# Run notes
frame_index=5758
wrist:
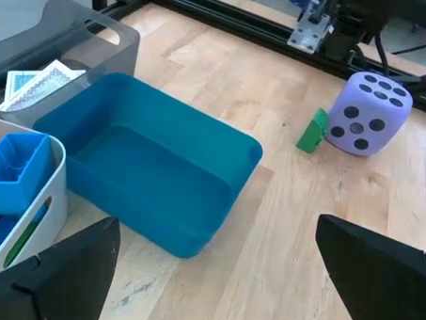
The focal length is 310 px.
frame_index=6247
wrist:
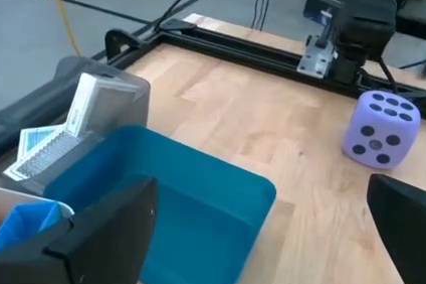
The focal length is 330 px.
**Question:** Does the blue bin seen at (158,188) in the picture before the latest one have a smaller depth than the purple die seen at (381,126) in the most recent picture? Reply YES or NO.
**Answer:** YES

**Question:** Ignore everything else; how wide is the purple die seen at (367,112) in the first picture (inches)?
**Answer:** 3.3 inches

